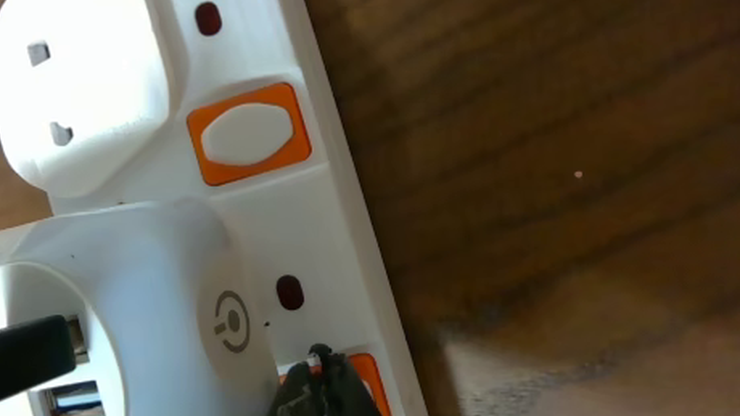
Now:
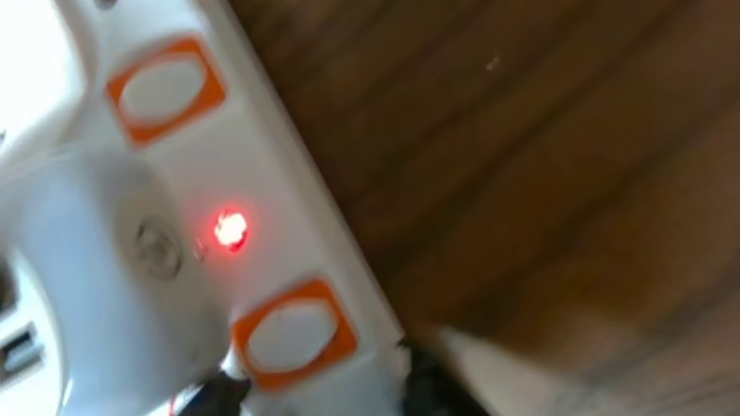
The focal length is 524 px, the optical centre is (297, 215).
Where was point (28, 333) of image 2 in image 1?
[90, 384]
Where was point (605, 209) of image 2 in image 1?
[655, 341]
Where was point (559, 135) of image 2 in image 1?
[626, 260]
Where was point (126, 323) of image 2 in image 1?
[193, 399]
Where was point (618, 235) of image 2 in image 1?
[662, 368]
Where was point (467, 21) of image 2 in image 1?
[561, 127]
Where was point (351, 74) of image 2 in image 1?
[431, 148]
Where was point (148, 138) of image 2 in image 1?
[222, 180]
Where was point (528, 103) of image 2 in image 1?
[604, 222]
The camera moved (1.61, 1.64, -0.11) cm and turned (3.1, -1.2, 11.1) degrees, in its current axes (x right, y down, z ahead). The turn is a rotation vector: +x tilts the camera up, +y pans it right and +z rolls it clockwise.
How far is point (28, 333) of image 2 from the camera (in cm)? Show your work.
Match in image 1: (90, 384)
Lens distortion: small
With the camera's turn undone = (90, 384) rotated by (-3.1, 1.2, -11.1) degrees = (138, 451)
Shift in y = 451 - 333 = 118 px
Pixels from centre = 451 - 215 = 236 px
Depth = (focal length × move down - pixels from centre × move ahead) / shift = (524 × 1.64 - 236 × (-0.11)) / 118 = (859.36 - (-25.96)) / 118 = 885.32 / 118 = 7.5 cm
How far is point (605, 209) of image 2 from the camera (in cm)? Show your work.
Match in image 1: (655, 341)
Lens distortion: small
With the camera's turn undone = (655, 341) rotated by (-3.1, 1.2, -11.1) degrees = (696, 299)
Shift in x = 696 - 605 = 91 px
Pixels from centre = 696 - 297 = 399 px
Depth = (focal length × move right - pixels from centre × move ahead) / shift = (524 × 1.61 - 399 × (-0.11)) / 91 = (843.64 - (-43.89)) / 91 = 887.53 / 91 = 9.8 cm
